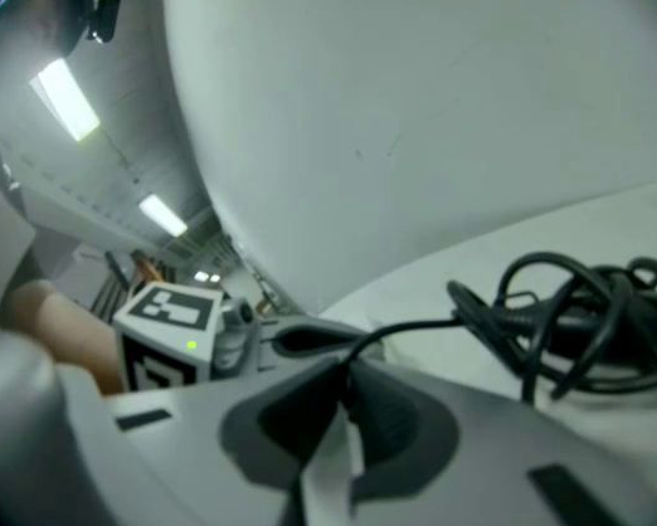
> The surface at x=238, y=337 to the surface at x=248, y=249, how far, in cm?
Roughly 258.8 centimetres.
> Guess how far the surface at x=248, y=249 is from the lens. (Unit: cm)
Estimated at 250.5 centimetres.
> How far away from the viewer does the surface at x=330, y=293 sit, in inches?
About 45.0 inches.
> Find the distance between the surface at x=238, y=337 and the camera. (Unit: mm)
I'd say 140 millimetres.
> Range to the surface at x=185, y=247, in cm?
310.7 centimetres or so.
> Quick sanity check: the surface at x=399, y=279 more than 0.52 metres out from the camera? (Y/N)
N
